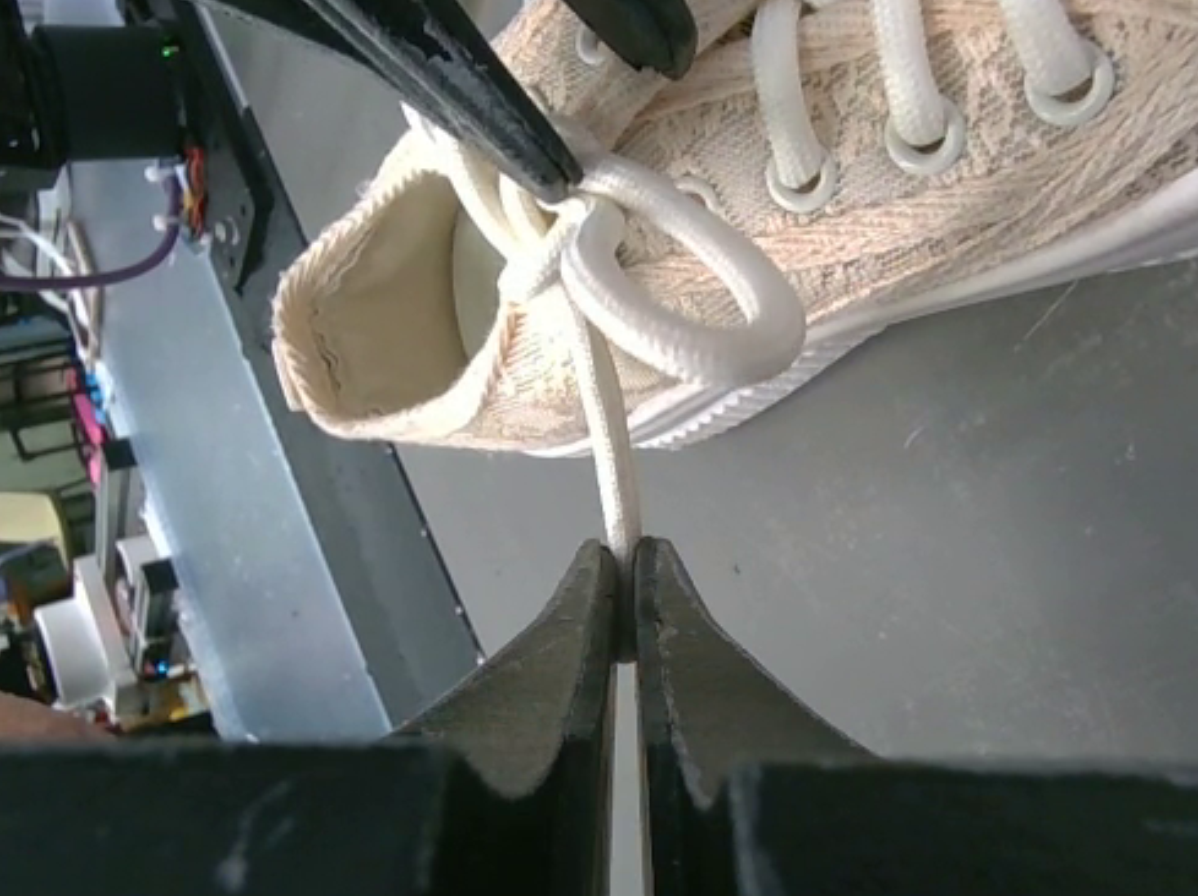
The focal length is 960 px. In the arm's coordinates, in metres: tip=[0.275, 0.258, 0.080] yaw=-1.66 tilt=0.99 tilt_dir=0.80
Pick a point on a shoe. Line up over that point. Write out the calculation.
Shoe: at (1157, 50)
Spot straight below the gripper: (897, 464)
Offset right in the picture ~ 0.062 m
Offset up in the picture ~ 0.072 m
Picture right, in the arm's axes = (cos(yaw), sin(yaw)) = (cos(-1.66), sin(-1.66)) = (-0.089, -0.996)
Picture up, in the arm's axes = (-sin(yaw), cos(yaw)) = (0.996, -0.089)
Move = offset right * picture right + offset up * picture up = 0.062 * (-0.089, -0.996) + 0.072 * (0.996, -0.089) = (0.066, -0.068) m
Goal = tip + move = (0.275, 0.258) + (0.066, -0.068) = (0.341, 0.190) m
Distance to move = sqrt(0.066**2 + (-0.068)**2) = 0.095 m
Lined up before the move (within 0.02 m)? 0.095 >= 0.02, so no
